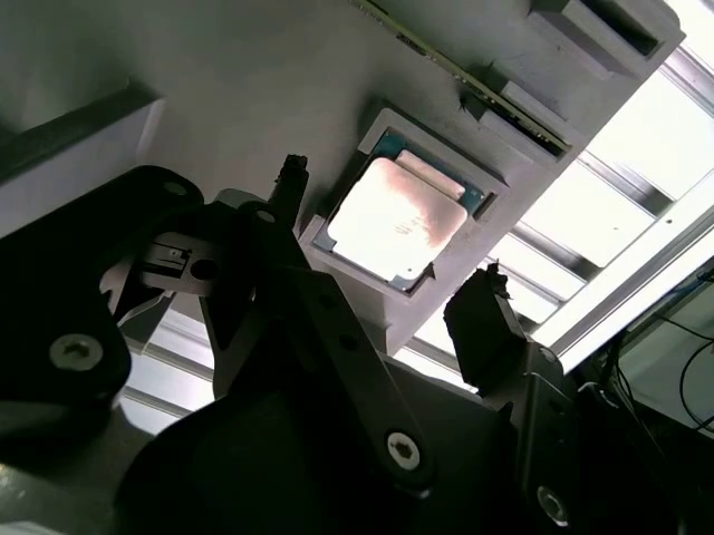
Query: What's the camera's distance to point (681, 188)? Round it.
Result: Roughly 18 cm.
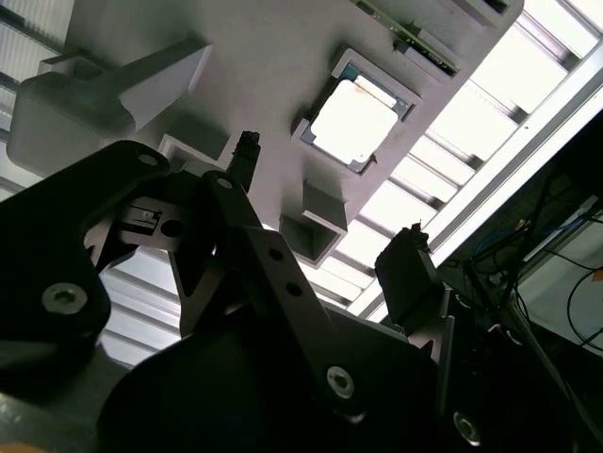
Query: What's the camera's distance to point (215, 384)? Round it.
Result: Roughly 6 cm.
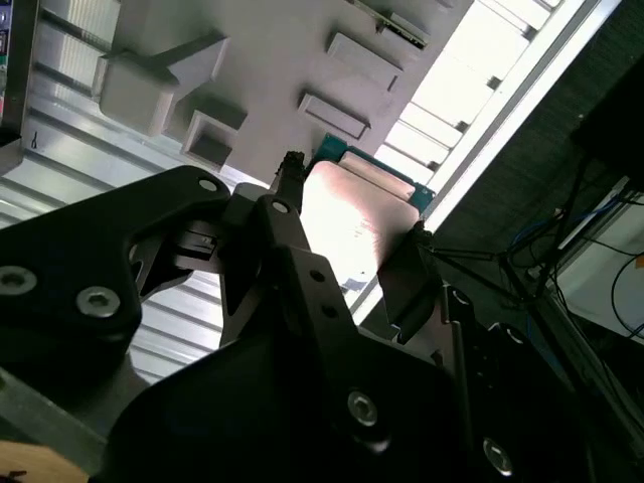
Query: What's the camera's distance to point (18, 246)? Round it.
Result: Roughly 7 cm.
